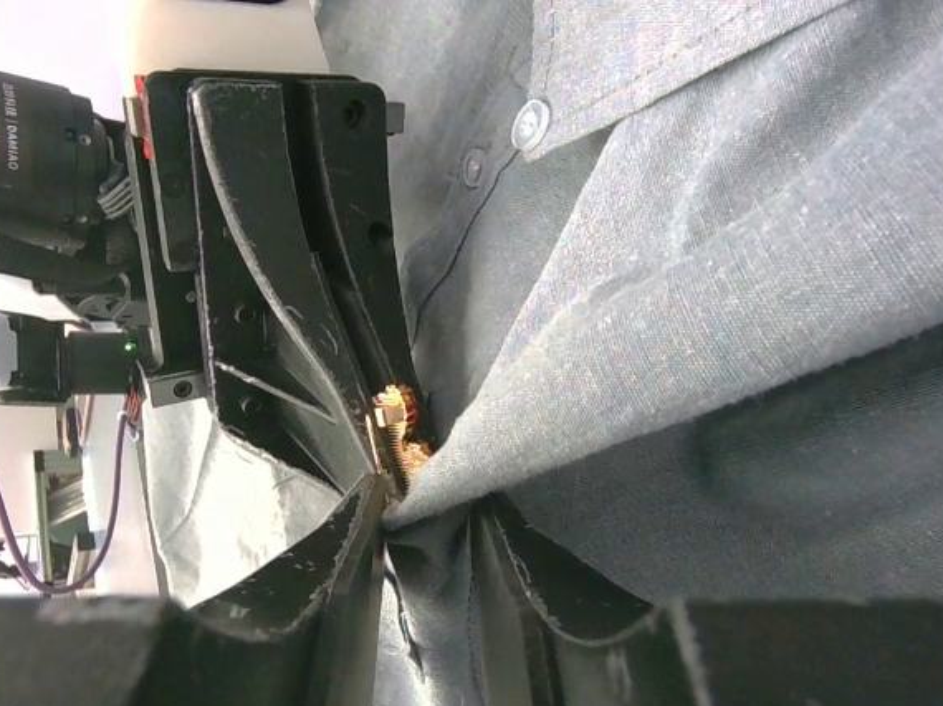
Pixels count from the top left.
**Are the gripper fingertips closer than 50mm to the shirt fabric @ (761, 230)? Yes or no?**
no

